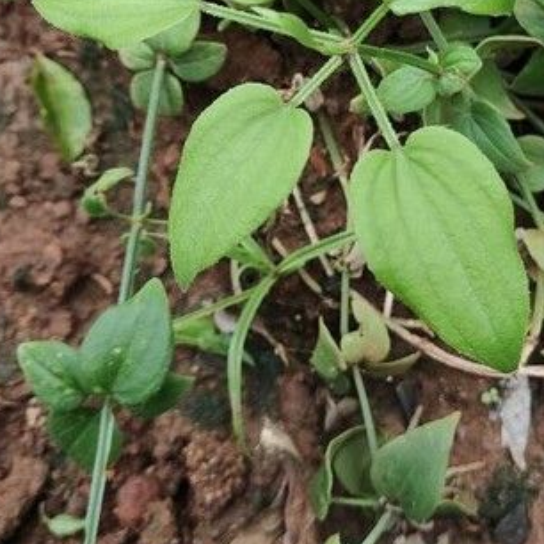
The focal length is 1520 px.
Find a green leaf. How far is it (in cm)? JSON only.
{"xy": [445, 242], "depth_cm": 23.4}
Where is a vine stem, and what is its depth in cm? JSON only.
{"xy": [123, 294], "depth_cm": 28.6}
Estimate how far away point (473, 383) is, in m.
0.31
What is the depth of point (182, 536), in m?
0.29
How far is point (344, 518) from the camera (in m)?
0.30
